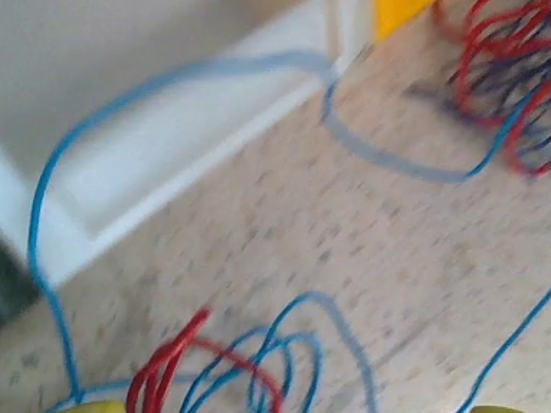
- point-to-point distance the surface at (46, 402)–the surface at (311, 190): 10.6 cm
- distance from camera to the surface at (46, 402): 16.0 cm
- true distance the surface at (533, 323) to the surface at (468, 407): 4.3 cm
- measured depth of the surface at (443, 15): 22.7 cm
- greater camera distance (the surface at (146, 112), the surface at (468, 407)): The surface at (468, 407)
